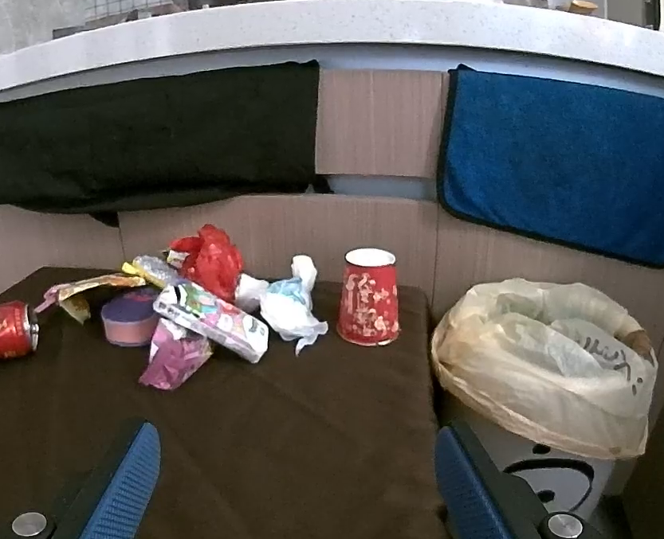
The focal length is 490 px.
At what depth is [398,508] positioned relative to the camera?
0.298 m

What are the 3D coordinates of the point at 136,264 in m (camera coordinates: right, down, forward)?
(-0.227, -0.007, 0.542)

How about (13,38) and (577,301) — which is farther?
(13,38)

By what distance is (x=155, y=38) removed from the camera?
1.707 ft

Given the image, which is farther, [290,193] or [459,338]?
[290,193]

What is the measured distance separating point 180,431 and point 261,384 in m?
0.091

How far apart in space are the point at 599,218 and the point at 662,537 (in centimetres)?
49.9

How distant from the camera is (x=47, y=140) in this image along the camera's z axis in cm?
58.8

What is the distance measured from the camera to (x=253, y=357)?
45.1 centimetres

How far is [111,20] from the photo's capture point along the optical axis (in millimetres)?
1065

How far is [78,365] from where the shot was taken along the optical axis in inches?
17.33

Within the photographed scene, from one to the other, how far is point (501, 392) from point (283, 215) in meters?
0.346

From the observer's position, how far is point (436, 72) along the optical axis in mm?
516

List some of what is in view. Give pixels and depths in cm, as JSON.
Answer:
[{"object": "black cloth", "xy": [135, 140], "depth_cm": 57.6}, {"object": "blue towel", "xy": [581, 164], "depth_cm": 52.2}, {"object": "kitchen counter", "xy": [374, 29], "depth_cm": 48.8}, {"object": "white tissue wad", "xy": [294, 307], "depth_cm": 51.1}, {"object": "upturned red paper cup", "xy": [367, 298], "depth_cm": 47.9}, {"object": "brown-covered table", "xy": [214, 474], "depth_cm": 32.1}]

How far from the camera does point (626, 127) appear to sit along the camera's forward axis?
494 millimetres

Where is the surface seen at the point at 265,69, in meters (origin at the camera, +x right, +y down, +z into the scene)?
(-0.075, -0.238, 0.545)

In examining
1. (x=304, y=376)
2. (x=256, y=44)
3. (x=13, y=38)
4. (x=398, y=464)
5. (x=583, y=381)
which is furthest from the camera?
(x=13, y=38)

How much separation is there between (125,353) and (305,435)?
0.220m
